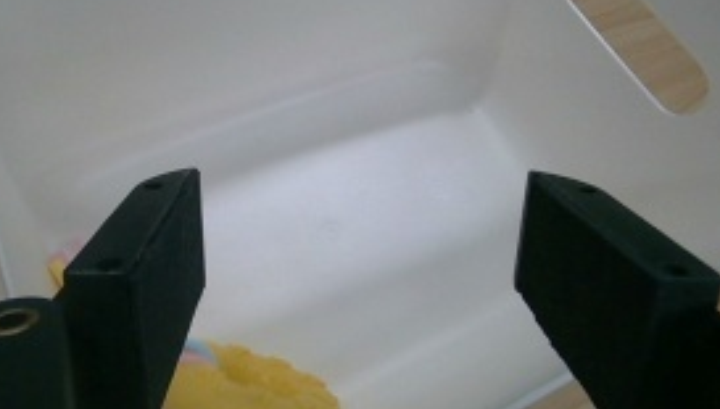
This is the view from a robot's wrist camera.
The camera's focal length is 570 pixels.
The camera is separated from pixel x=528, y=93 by 12.0 inches.
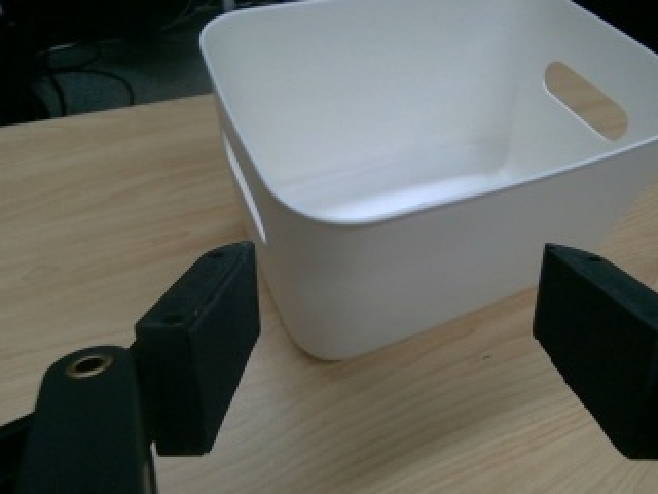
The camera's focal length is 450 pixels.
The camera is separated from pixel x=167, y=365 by 2.8 inches.
